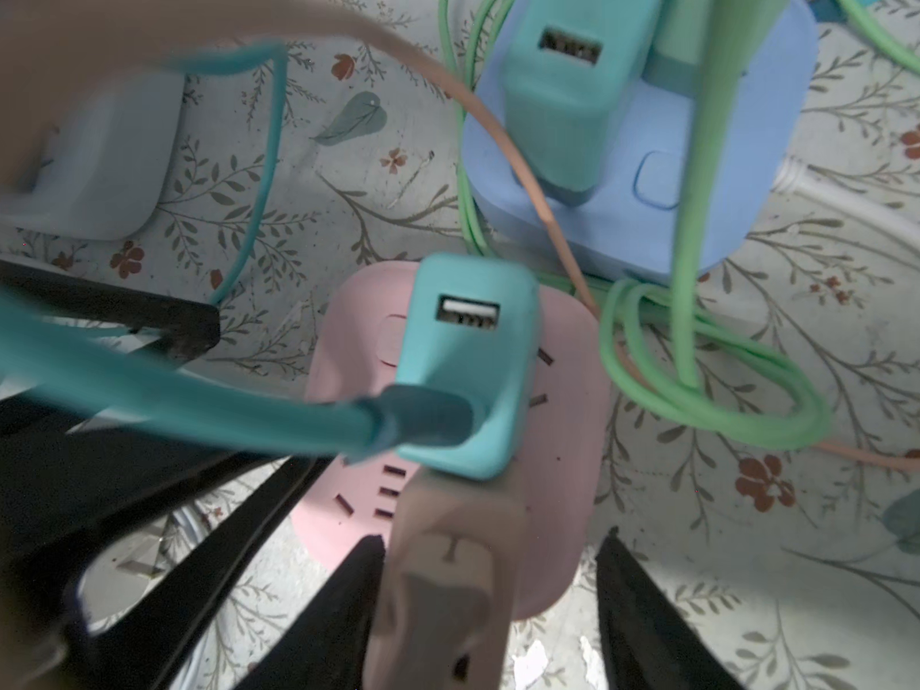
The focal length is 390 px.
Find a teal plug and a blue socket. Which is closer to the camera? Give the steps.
Teal plug: at (466, 358), depth ≈ 7.5 cm
Blue socket: at (735, 197), depth ≈ 11.6 cm
Depths: 7.5 < 11.6
Answer: teal plug
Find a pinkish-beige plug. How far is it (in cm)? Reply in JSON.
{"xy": [447, 574], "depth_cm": 6.4}
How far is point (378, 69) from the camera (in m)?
0.170
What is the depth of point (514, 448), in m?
0.079
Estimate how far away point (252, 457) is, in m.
0.084
